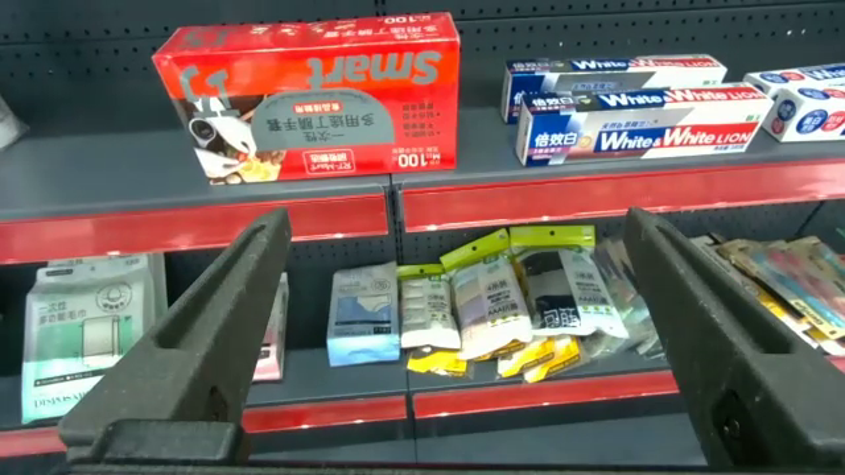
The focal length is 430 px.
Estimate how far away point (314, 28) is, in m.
0.359
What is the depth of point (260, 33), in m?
0.352
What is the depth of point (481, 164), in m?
0.423
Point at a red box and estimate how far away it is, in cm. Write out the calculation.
Location: (312, 99)
Endpoints: (177, 106), (456, 91)
Apparent size = sqrt((456 - 177)^2 + (106 - 91)^2) = 279 px
Real size ≈ 23.1 cm
Distance = focal length * real size / apparent size = 430 * 23.1 / 279 = 35.6 cm
